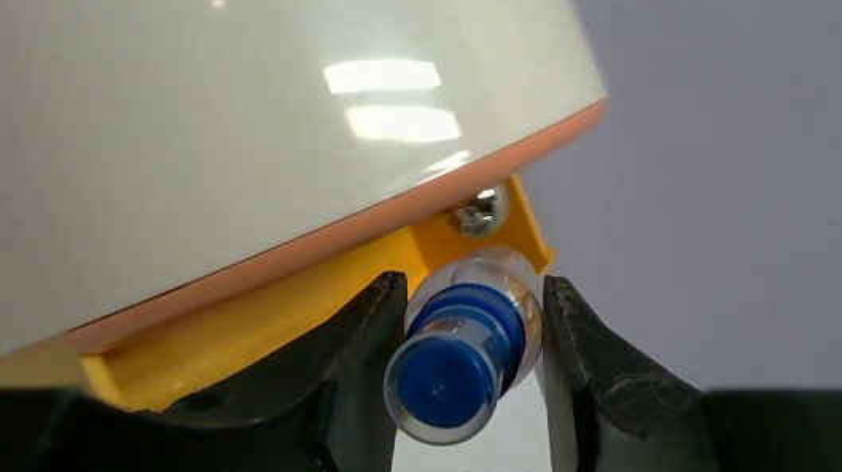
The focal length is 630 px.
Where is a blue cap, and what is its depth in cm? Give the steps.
Pixel: (448, 386)
Opposite edges: (417, 342), (469, 420)
Apparent size = sqrt((469 - 417)^2 + (420 - 342)^2) = 94 px
True size: about 1.6 cm
Depth = focal length * true size / apparent size = 630 * 1.6 / 94 = 10.7 cm
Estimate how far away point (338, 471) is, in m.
0.086
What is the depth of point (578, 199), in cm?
61.7
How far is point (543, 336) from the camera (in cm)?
13.5
